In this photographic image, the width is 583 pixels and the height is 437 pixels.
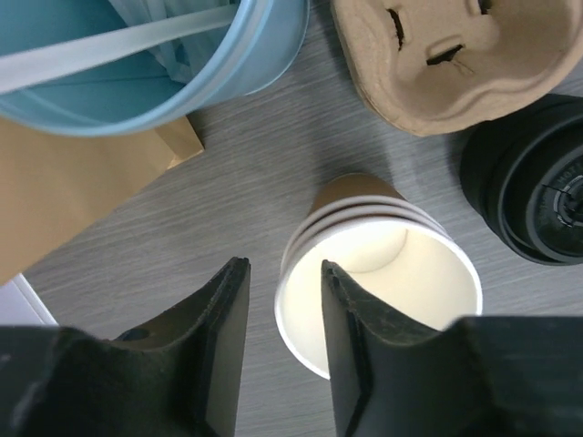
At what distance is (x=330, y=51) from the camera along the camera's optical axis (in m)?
0.222

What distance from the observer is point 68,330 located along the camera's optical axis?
3.4cm

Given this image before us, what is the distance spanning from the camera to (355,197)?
172 millimetres

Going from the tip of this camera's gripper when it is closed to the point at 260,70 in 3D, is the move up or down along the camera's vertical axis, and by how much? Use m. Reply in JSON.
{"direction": "up", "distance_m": 0.085}

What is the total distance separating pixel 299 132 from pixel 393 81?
83 mm

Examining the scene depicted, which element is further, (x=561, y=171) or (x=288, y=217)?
(x=288, y=217)

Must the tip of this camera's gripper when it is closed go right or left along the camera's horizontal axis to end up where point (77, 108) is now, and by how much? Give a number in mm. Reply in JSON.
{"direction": "left", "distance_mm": 69}

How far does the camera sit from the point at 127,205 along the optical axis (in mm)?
278

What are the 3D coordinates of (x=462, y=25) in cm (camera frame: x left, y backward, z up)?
(-9.1, -18.9, 10.4)

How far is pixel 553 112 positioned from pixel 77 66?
211 mm

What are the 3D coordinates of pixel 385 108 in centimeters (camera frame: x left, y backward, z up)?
(-4.4, -16.7, 5.2)

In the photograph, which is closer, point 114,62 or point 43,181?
point 43,181

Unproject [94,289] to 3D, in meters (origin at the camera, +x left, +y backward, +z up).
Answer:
(0.175, -0.314, -0.061)

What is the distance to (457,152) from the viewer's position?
239mm

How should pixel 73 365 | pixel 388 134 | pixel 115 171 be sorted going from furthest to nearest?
1. pixel 388 134
2. pixel 115 171
3. pixel 73 365

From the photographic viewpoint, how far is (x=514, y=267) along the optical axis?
0.268 meters

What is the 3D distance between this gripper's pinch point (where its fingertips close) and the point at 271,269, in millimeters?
142

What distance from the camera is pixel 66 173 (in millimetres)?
129

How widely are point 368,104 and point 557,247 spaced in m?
0.127

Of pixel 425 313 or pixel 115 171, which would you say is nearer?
pixel 115 171

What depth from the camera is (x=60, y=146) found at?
0.427 ft

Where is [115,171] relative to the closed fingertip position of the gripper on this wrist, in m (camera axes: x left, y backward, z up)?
(0.074, -0.006, 0.040)

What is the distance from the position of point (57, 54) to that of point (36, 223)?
52 millimetres

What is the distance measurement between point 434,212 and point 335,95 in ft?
0.358

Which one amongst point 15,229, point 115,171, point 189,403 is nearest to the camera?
point 189,403

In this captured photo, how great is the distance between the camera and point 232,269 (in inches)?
4.99

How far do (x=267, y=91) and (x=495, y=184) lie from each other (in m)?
0.148
